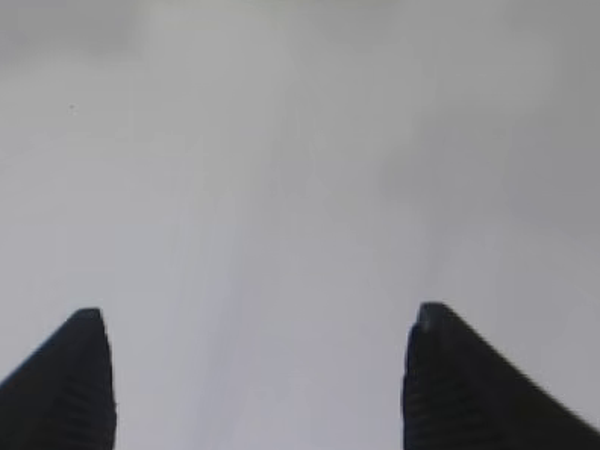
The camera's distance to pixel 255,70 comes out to 35.0 cm.
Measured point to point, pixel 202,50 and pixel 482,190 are 16.7 cm apart.
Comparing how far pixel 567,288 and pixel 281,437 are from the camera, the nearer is pixel 281,437.
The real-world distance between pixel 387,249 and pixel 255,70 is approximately 11.2 cm.
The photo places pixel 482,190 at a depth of 40.1 cm.
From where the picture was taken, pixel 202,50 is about 33.9 cm away.
